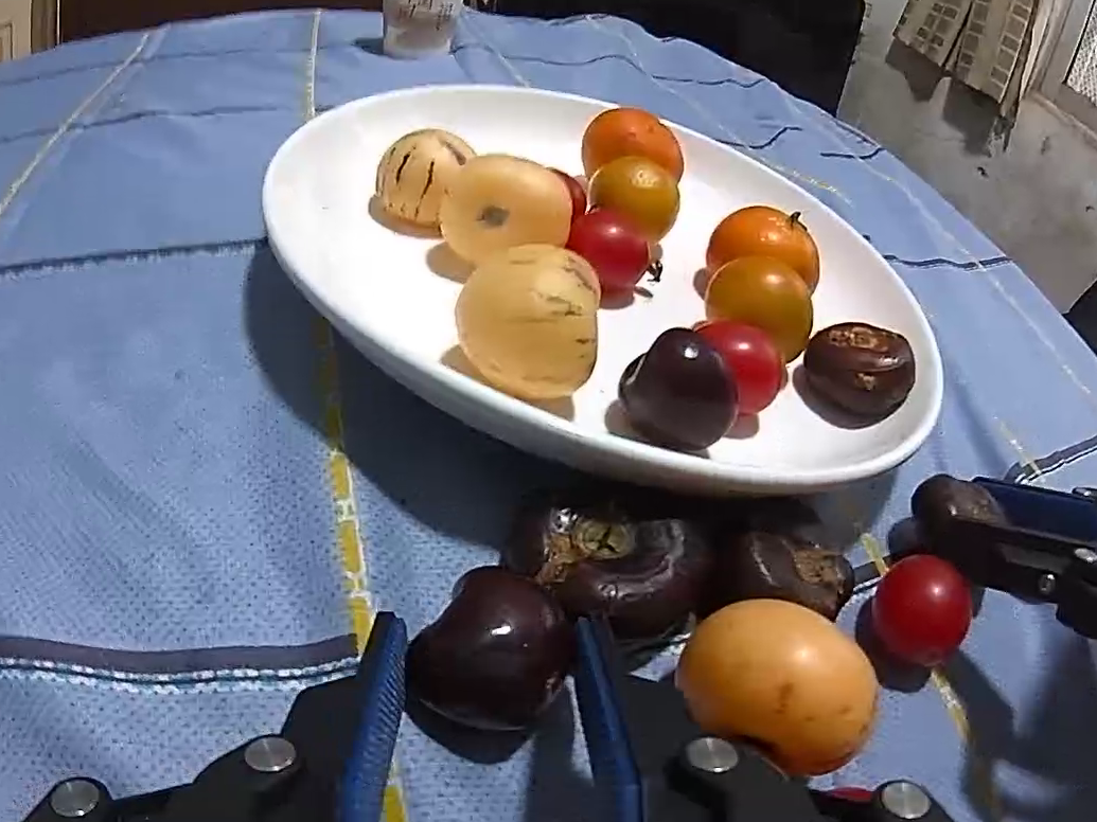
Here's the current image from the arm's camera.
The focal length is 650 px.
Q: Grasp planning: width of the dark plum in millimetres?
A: 27 mm.
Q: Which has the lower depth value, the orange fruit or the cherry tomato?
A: The orange fruit.
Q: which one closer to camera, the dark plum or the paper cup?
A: The dark plum.
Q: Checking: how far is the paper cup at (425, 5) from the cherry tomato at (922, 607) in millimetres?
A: 487 mm.
